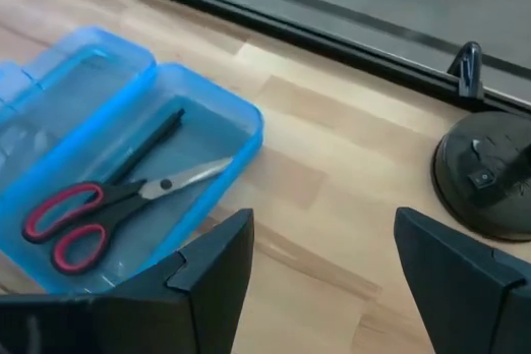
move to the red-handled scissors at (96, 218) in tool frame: Left by 19 centimetres, down by 8 centimetres and forward by 15 centimetres.
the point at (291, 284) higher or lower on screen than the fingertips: Lower.
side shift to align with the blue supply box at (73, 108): Left by 26 centimetres.
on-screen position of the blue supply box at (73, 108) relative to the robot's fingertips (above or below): Above.
